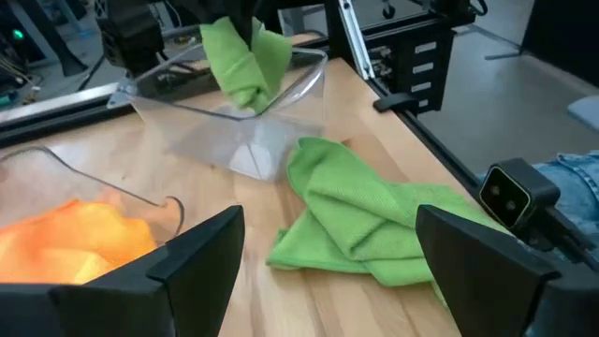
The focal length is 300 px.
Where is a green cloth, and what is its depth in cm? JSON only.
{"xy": [248, 70], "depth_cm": 30.3}
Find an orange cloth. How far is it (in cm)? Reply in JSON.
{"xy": [65, 246], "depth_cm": 23.6}
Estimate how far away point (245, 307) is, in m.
0.26
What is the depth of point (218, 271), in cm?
8.3
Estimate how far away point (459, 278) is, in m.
0.08
